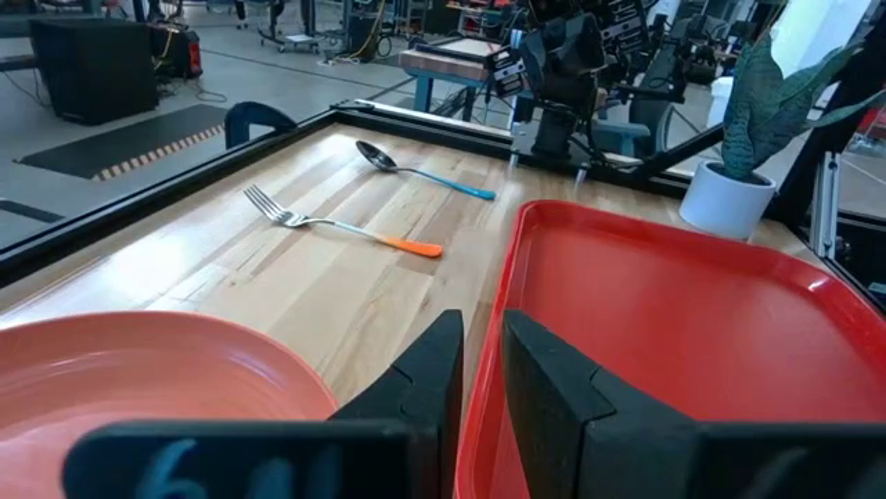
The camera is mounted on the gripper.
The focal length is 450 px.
For the fingertips to be even with the tray at 721,325, the arm must advance 26.4 cm.
Relative to my fingers, the tray at 721,325 is on my right.
The approach-axis offset between the TCP and the fork is 34.1 cm.
With respect to the gripper tips, the lateral displacement of the fork is 16.5 cm to the left.
